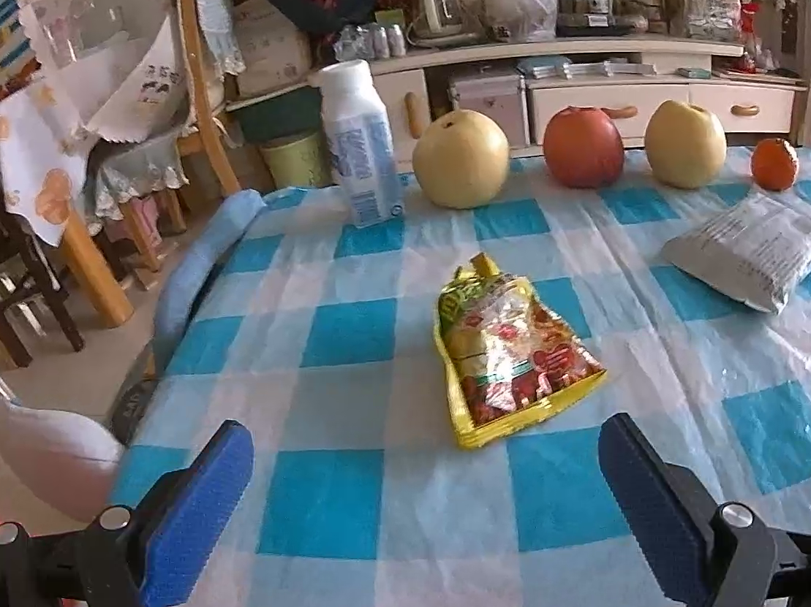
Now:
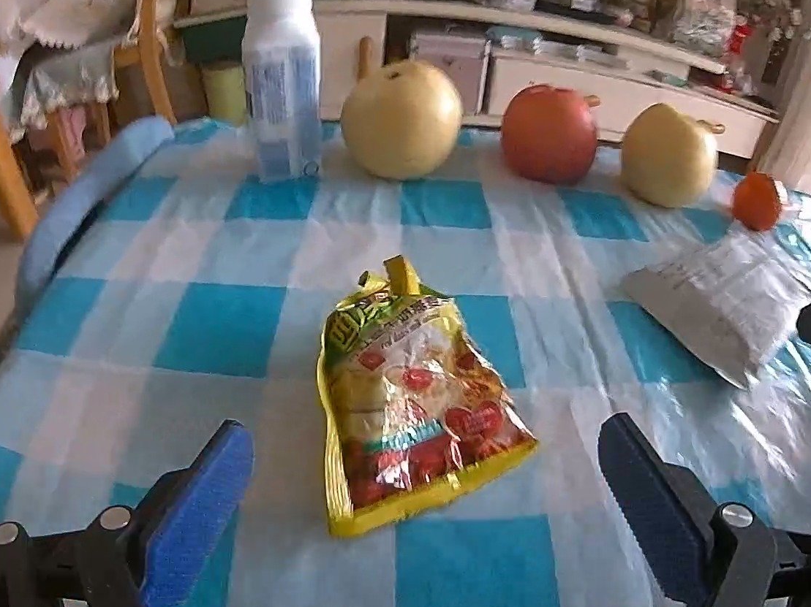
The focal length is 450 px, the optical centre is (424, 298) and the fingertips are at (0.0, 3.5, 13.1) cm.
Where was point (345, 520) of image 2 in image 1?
[469, 433]
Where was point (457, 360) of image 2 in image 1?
[535, 316]
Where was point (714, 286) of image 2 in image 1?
[734, 238]
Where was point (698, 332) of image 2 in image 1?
[727, 276]
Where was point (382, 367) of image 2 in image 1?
[481, 324]
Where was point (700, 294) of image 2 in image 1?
[723, 246]
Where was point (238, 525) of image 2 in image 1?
[386, 460]
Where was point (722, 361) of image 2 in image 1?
[750, 295]
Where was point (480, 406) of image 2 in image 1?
[557, 348]
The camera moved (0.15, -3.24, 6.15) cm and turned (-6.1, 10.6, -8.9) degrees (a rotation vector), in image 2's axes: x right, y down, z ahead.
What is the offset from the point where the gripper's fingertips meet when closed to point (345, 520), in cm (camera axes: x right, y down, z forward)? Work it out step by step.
In image 1: (469, 433)
Lens distortion: too large to triangulate
Estimated depth ≈ 12.6 cm
Right of the camera ≈ -2.5 cm
Down from the camera ≈ 6.9 cm
From the fingertips = (right, down, depth) - fingertips = (-2.5, 6.9, 12.6) - (0.0, 3.5, 13.1) = (-2.5, 3.4, -0.5) cm
Between the fingers? no
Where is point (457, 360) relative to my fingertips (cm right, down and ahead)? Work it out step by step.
In image 1: (535, 316)
Lens distortion: small
Without the rotation = (535, 316) rotated by (6.1, -10.6, 8.9) degrees = (450, 278)
Disparity in y = 278 - 360 = -82 px
Pixels from centre = 278 - 298 = -20 px
Depth = (focal length · move down - pixels from centre · move ahead) / disparity = (450 · (-3.24) - (-20) · 6.15) / (-82) = (-1458 - (-123)) / (-82) = -1335 / (-82) = 16.3 cm
Right of the camera = (x - centre x) · depth / focal length = (457 - 424) · 16.3 / 450 = 1.2 cm
Down from the camera = (y - centre y) · depth / focal length = (360 - 298) · 16.3 / 450 = 2.2 cm
From the fingertips = (right, down, depth) - fingertips = (1.2, 2.2, 16.3) - (0.0, 3.5, 13.1) = (1.2, -1.3, 3.2) cm
Between the fingers? no
